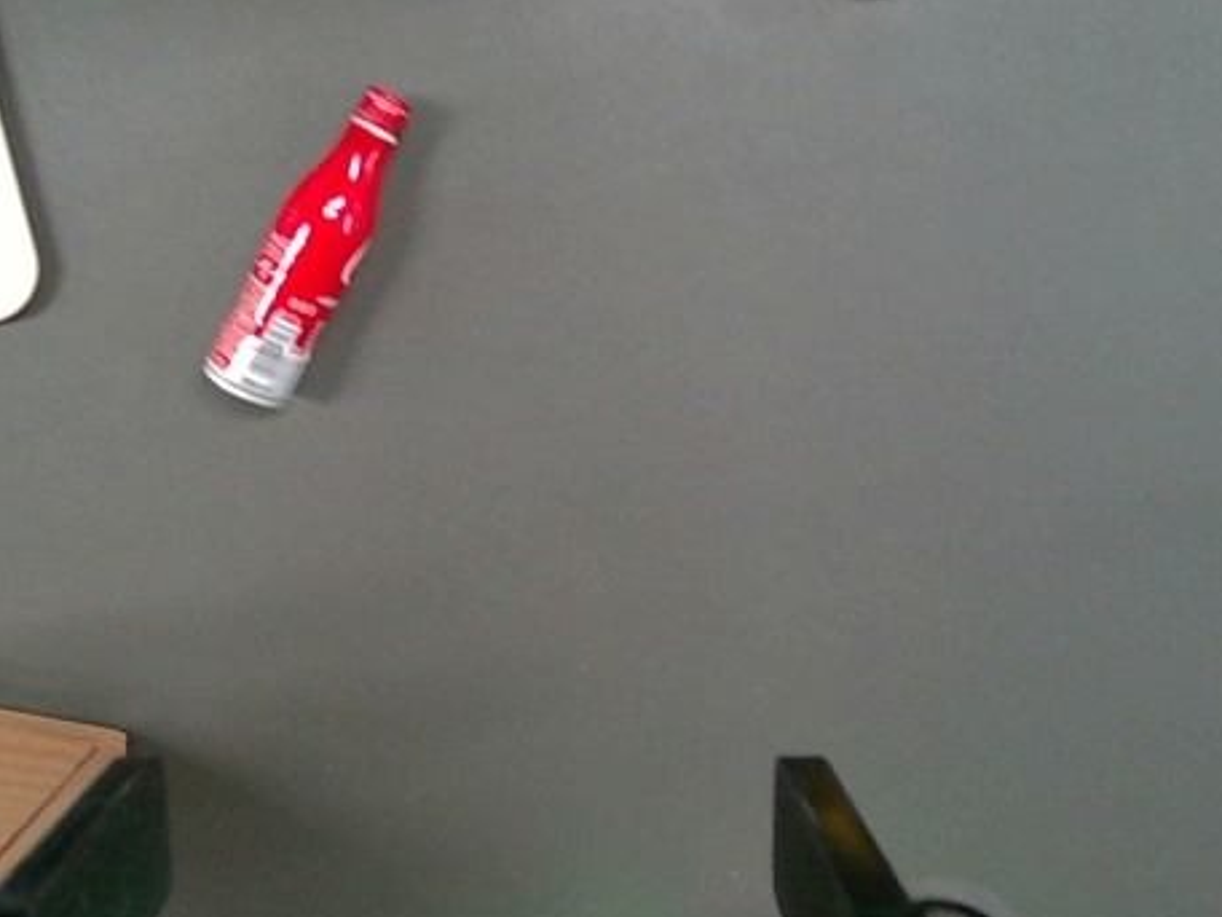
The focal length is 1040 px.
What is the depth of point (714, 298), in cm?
62.3
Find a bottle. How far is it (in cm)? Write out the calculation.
Location: (325, 226)
Opposite edges: (241, 394), (390, 94)
Size in the image = √((390 - 241)² + (394 - 94)²) = 335 px
Physical size ≈ 18.7 cm
Distance = focal length × physical size / size in the image = 1040 × 18.7 / 335 = 58.1 cm
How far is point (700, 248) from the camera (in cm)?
61.7
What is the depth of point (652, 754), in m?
0.68
